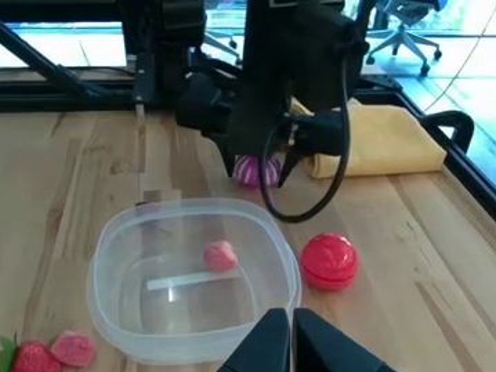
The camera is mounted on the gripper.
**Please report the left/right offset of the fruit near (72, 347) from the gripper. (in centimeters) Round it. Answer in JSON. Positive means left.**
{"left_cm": 15}

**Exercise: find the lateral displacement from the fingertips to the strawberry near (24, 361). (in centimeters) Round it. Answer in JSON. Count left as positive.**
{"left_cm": 18}

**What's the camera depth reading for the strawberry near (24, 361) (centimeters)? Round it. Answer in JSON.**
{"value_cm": 33}

